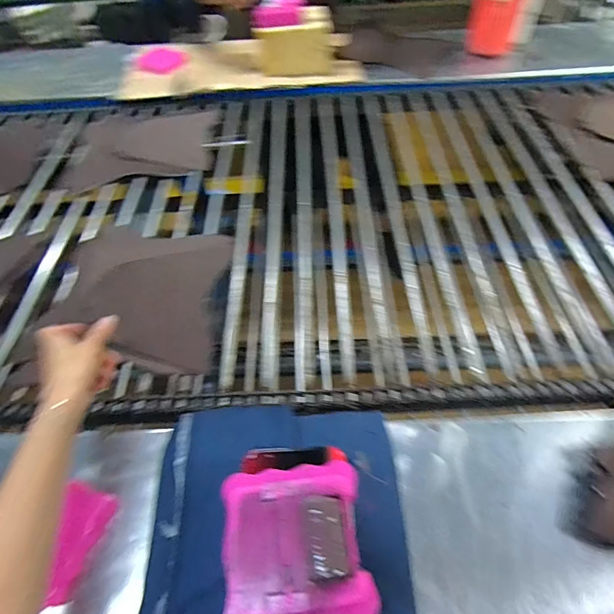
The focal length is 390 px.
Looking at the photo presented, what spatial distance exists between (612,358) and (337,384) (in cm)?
38.5

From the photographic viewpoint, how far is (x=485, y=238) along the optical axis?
2.236 ft

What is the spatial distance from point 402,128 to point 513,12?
1.548 ft

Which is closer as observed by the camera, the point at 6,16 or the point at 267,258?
the point at 267,258

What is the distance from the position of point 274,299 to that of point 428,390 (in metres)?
0.268

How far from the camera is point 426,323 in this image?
0.580 meters

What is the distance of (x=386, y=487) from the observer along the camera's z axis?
0.433 m

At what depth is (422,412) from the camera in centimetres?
50.3

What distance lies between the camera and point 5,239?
0.744 meters

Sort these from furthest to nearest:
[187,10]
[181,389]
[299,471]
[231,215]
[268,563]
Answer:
[187,10] > [231,215] > [181,389] > [299,471] > [268,563]

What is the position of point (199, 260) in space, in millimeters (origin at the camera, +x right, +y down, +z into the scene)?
(-184, -80, 667)

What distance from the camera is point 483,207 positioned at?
28.93 inches

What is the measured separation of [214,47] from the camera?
1.065 metres

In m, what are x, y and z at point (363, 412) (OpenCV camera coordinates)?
(0.072, 0.134, 0.497)

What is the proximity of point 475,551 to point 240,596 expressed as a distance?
0.853ft

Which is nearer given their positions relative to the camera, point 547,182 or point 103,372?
point 103,372

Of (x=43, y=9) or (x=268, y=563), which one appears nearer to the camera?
(x=268, y=563)

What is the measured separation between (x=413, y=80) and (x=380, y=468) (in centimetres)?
97.9

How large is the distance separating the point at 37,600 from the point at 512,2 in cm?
140.8

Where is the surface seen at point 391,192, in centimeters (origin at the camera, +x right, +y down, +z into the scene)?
(16.8, -22.6, 77.2)

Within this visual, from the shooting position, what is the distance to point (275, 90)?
100.3cm

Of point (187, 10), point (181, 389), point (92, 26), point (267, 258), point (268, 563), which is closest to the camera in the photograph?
point (268, 563)

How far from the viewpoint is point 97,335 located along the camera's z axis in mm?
469
